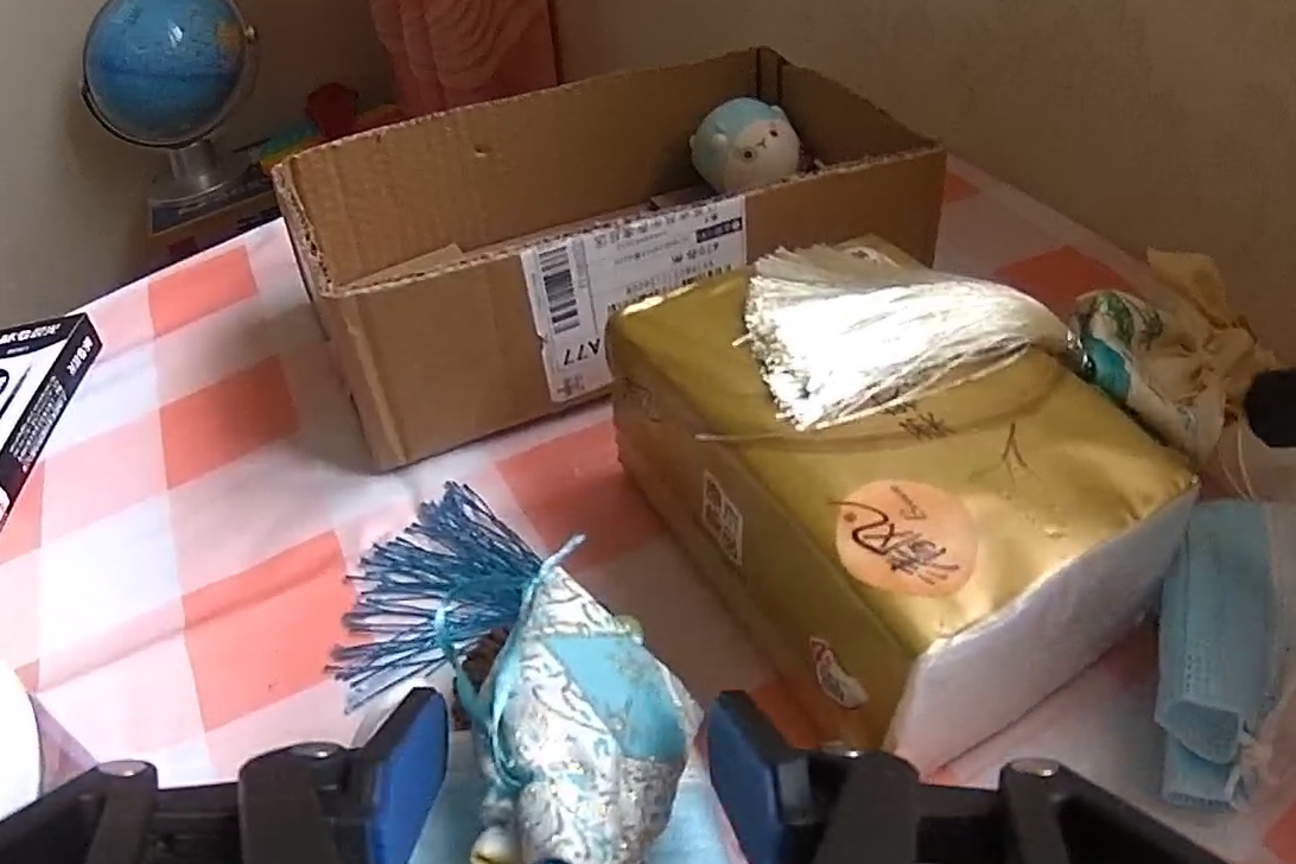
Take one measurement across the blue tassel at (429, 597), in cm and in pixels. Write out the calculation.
Real size ~ 6.6 cm
Endpoints: (337, 676), (510, 529)
Size in the image = sqrt((510 - 337)**2 + (676 - 529)**2) = 227 px
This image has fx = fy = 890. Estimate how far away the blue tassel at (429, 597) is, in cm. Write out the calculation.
Distance = focal length * real size / size in the image = 890 * 6.6 / 227 = 25.9 cm
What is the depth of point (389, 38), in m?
0.840
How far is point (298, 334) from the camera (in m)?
0.357
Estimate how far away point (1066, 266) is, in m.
0.333
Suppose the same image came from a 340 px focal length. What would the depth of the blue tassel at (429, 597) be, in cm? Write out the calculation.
Distance = focal length * real size / size in the image = 340 * 6.6 / 227 = 9.9 cm
